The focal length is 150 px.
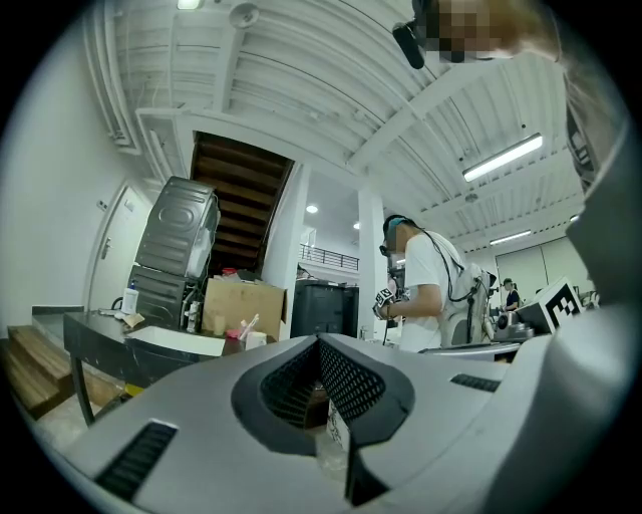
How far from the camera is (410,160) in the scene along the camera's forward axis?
164.8cm

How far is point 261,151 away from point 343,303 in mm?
2143

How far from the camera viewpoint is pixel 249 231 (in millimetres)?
2271

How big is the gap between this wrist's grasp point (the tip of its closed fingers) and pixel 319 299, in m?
1.45

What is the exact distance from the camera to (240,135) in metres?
1.23

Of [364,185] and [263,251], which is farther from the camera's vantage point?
[263,251]

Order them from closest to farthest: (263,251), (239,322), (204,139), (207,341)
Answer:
(207,341), (239,322), (204,139), (263,251)

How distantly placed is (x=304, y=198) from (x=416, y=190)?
6.296ft

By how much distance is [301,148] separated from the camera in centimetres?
143.1

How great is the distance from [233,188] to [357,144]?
5.685 feet

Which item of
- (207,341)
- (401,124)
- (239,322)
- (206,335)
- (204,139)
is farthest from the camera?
(204,139)

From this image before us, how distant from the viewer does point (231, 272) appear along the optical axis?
1.17 meters

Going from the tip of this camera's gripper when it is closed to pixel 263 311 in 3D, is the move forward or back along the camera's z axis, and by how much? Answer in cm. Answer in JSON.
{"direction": "forward", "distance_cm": 84.1}

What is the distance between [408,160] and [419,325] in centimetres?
207.8

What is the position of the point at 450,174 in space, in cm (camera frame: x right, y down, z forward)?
(192.0, -124.1, 167.2)

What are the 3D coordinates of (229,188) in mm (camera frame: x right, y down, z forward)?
(-1272, -956, 1792)

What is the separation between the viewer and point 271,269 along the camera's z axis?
1955mm

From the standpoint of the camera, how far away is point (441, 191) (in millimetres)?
2035

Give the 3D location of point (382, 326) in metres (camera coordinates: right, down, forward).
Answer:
(0.618, 0.702, 1.394)

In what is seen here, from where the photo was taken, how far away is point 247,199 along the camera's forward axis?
6.381 feet

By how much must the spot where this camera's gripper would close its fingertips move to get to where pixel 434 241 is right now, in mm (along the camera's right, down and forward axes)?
(479, -123, 452)

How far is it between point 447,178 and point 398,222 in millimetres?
2023

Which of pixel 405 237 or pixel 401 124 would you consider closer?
pixel 405 237

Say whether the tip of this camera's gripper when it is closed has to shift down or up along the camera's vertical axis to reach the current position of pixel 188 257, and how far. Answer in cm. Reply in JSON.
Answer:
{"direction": "up", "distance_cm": 5.4}

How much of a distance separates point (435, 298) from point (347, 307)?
145.8cm

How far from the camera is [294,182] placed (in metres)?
1.84

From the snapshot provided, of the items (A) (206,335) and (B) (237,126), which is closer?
(A) (206,335)
